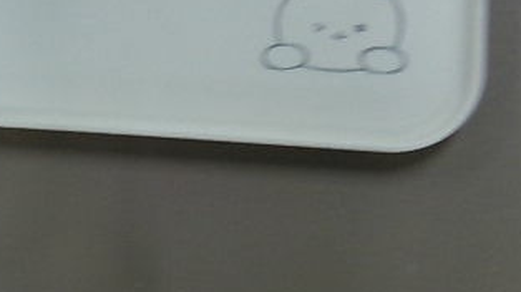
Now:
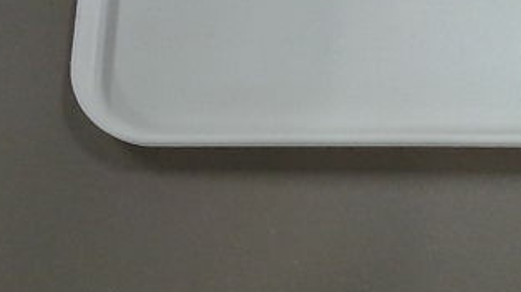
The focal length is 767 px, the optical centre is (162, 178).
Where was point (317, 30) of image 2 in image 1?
[16, 25]
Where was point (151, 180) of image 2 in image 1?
out of view
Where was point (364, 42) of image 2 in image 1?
[49, 37]
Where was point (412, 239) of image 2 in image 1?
[61, 205]
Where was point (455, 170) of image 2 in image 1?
[102, 150]
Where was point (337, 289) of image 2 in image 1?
[2, 242]
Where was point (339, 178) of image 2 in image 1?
[15, 152]
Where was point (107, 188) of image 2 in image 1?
out of view
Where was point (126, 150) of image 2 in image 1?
out of view
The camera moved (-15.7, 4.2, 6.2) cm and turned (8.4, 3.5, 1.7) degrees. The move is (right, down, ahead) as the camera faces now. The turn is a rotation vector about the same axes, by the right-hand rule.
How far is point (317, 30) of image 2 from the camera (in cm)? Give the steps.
Same point in image 1: (16, 25)
Lens distortion: small
Corrected for the turn = (16, 25) rotated by (-8.4, -3.5, -1.7) degrees = (-33, 143)
Parallax in x = -33 − 317 = -350 px
Pixels from centre = -33 − 162 = -195 px
Depth = (focal length × move right − pixels from centre × move ahead) / parallax = (767 × (-15.7) − (-195) × 6.2) / (-350) = (-12041.9 − (-1209)) / (-350) = -10832.9 / (-350) = 31.0 cm
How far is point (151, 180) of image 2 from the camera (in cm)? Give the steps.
Same point in image 1: out of view, so can't triangulate
Estimated depth ≈ 30.1 cm
